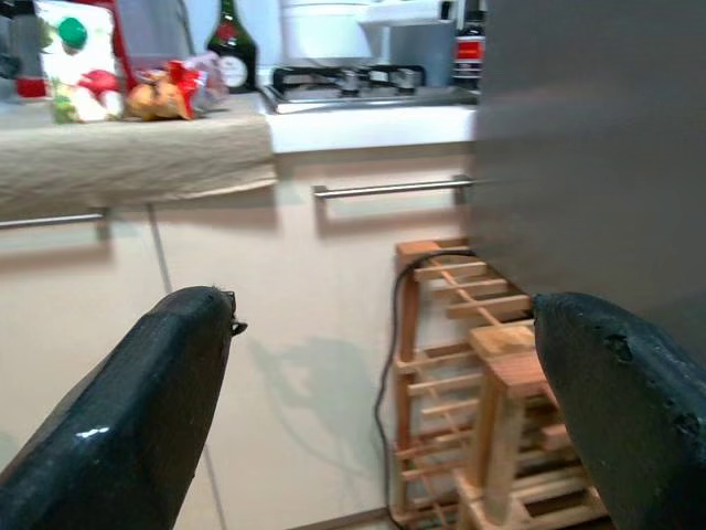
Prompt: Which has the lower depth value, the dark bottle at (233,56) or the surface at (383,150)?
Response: It looks like the surface at (383,150) is nearer.

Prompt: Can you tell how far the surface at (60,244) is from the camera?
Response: Roughly 49.3 cm.

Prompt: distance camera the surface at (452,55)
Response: Estimated at 86.0 cm.

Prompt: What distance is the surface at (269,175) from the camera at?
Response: Looks like 49.8 cm.

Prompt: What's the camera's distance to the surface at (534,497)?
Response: Approximately 43.8 cm.

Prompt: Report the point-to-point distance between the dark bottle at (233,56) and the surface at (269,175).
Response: Around 47.3 cm, point to point.

